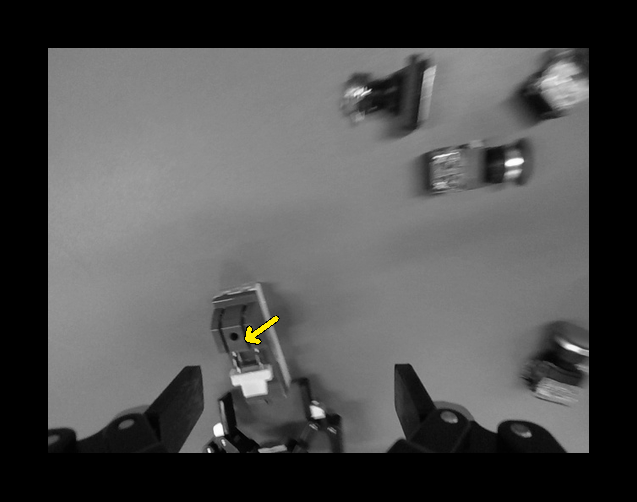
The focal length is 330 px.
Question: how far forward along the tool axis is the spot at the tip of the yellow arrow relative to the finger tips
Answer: 13.1 cm

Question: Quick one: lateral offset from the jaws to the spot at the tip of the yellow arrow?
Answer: 5.5 cm left

